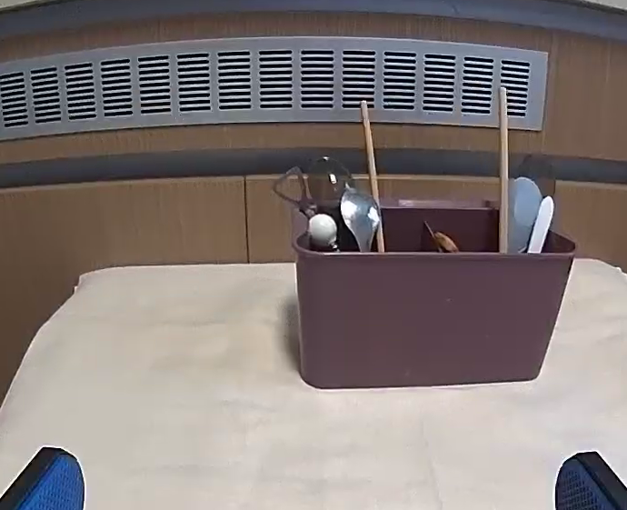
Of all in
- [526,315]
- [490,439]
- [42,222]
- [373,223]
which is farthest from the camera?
[42,222]

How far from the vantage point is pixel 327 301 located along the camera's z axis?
342 millimetres

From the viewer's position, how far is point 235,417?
34.5 cm

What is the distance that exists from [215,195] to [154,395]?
22.9 cm

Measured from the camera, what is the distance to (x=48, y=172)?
52.1 centimetres

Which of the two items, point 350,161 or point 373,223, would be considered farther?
point 350,161

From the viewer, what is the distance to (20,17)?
1.471 ft

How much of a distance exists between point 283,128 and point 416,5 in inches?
6.55

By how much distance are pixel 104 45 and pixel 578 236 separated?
51.4 centimetres

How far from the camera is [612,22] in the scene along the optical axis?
462 mm

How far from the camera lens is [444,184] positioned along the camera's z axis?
1.749 ft

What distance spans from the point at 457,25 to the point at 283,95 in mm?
172

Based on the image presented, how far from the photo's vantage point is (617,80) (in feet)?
1.596

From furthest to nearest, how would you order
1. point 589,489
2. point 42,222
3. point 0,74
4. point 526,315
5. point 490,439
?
point 42,222 → point 0,74 → point 526,315 → point 490,439 → point 589,489

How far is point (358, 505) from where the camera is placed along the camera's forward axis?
0.278m

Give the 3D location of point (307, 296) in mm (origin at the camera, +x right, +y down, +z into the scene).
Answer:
(-4, 26, 344)

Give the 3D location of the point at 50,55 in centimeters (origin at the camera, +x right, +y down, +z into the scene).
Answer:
(-24.9, -19.3, 46.6)

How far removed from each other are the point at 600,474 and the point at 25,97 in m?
0.551

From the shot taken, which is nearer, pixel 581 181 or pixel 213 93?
pixel 213 93

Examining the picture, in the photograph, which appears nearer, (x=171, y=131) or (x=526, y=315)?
(x=526, y=315)

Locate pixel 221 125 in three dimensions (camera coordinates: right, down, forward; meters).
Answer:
(-0.085, -0.119, 0.502)

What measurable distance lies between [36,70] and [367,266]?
37.9cm

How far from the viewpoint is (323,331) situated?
35.2 cm
